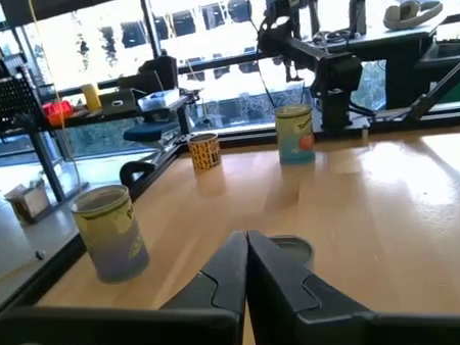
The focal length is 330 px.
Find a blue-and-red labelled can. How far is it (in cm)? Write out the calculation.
Position in the image: (294, 132)
Endpoints: (292, 106), (297, 163)
Apparent size = sqrt((297 - 292)^2 + (163 - 106)^2) = 57 px
True size: about 10.4 cm
Distance from the camera = focal length * true size / apparent size = 330 * 10.4 / 57 = 60.2 cm
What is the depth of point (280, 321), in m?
0.068
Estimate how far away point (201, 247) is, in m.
0.425
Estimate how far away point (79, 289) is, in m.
0.395
